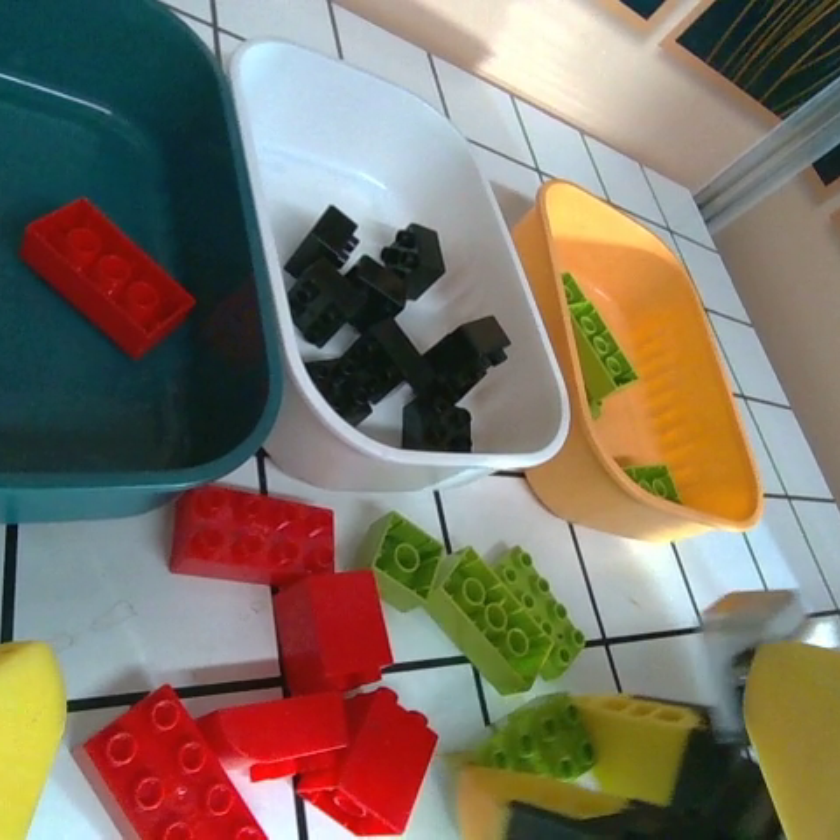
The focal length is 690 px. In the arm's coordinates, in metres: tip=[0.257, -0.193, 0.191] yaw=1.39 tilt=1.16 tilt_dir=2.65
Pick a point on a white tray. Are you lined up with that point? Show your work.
White tray: at (335, 135)
Going straight down, the gripper lands at: (68, 794)
Error right in the image ≈ 0.054 m
Error up in the image ≈ 0.354 m
Image right, in the arm's axes = (cos(yaw), sin(yaw)) = (cos(1.39), sin(1.39)) = (0.180, 0.984)
Image up, in the arm's axes = (-sin(yaw), cos(yaw)) = (-0.984, 0.180)
Move = error right * image right + error up * image up = 0.054 * (0.180, 0.984) + 0.354 * (-0.984, 0.180) = (-0.339, 0.117) m
New position = tip + move = (0.257, -0.193) + (-0.339, 0.117) = (-0.082, -0.076) m
Length of the move = sqrt((-0.339)^2 + 0.117^2) = 0.359 m
Lined up (within 0.02 m)? 0.359 >= 0.02, so no
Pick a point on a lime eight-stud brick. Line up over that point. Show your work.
Lime eight-stud brick: at (518, 573)
Going straight down, the gripper lands at: (68, 794)
Error right in the image ≈ 0.193 m
Error up in the image ≈ 0.114 m
Image right, in the arm's axes = (cos(yaw), sin(yaw)) = (cos(1.39), sin(1.39)) = (0.180, 0.984)
Image up, in the arm's axes = (-sin(yaw), cos(yaw)) = (-0.984, 0.180)
Move = error right * image right + error up * image up = 0.193 * (0.180, 0.984) + 0.114 * (-0.984, 0.180) = (-0.077, 0.210) m
New position = tip + move = (0.257, -0.193) + (-0.077, 0.210) = (0.180, 0.017) m
Length of the move = sqrt((-0.077)^2 + 0.210^2) = 0.224 m
Already lined up (within 0.02 m)? 0.224 >= 0.02, so no
